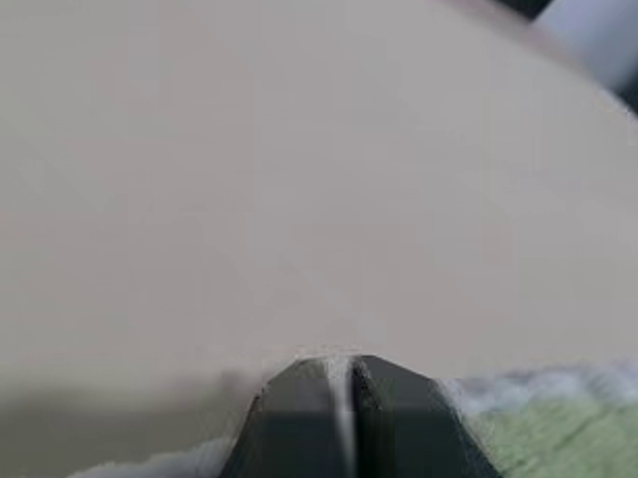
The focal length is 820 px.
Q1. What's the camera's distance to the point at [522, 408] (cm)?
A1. 12.2 cm

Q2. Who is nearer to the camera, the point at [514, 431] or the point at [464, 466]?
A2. the point at [464, 466]

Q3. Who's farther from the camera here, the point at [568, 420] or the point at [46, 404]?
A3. the point at [568, 420]

